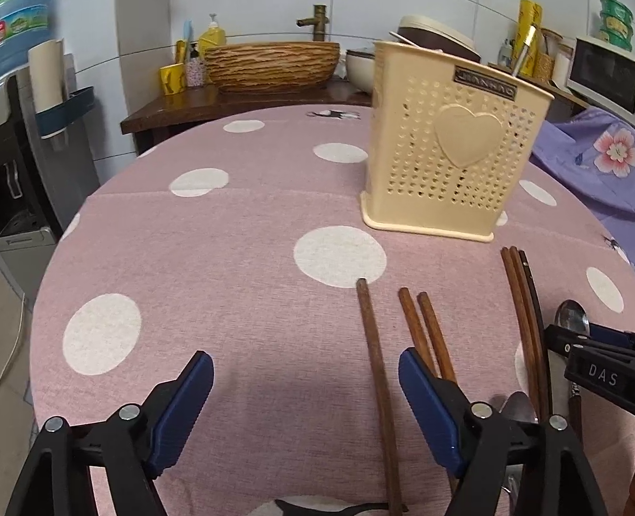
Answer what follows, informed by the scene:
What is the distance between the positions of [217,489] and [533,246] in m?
0.341

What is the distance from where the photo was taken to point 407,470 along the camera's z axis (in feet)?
0.367

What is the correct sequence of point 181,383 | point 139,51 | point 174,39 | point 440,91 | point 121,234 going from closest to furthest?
point 181,383
point 440,91
point 121,234
point 139,51
point 174,39

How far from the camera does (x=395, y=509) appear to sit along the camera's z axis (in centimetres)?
9.5

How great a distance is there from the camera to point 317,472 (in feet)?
0.366

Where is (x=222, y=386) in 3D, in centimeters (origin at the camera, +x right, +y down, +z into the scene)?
(-5.1, 6.9, 14.2)

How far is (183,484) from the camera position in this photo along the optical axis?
98mm

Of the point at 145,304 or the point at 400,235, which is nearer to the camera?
the point at 145,304

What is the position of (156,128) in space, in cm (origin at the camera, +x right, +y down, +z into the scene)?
(-40.6, -33.9, 61.7)

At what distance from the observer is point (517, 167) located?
19.4cm

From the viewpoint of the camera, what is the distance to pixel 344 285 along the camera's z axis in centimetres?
20.1

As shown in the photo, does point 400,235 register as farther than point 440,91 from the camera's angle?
Yes

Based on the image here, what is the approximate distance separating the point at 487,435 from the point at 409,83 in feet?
0.637

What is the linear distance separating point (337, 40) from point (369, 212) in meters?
0.989

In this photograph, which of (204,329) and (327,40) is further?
(327,40)

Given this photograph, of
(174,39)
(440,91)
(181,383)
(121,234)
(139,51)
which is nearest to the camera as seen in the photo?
(181,383)

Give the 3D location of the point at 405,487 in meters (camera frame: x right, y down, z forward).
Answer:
(0.044, 0.110, 0.105)

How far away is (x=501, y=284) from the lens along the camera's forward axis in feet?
0.686

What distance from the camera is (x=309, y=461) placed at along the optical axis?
115mm

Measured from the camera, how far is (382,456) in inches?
4.67

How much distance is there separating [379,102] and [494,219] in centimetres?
14.9

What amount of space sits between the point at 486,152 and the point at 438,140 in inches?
1.65
